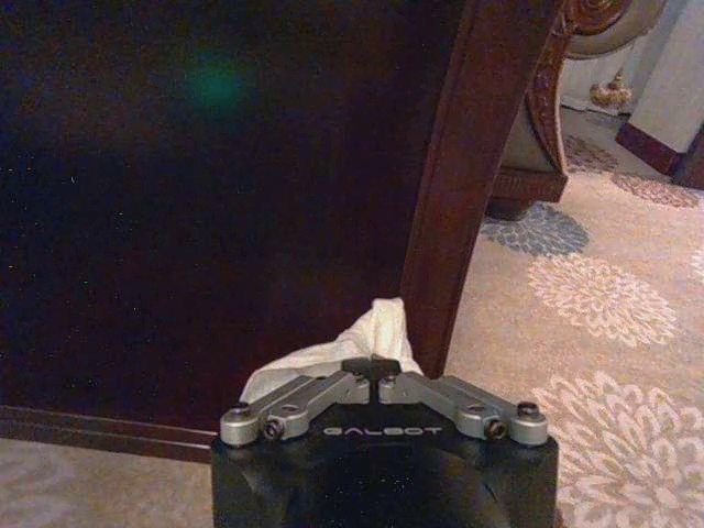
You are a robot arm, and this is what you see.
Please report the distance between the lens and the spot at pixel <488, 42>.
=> 32.0 centimeters
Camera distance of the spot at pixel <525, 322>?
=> 89.6 centimeters
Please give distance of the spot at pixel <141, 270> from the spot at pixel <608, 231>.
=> 130.1 centimeters
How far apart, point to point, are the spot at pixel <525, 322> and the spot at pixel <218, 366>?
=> 65.0 centimeters
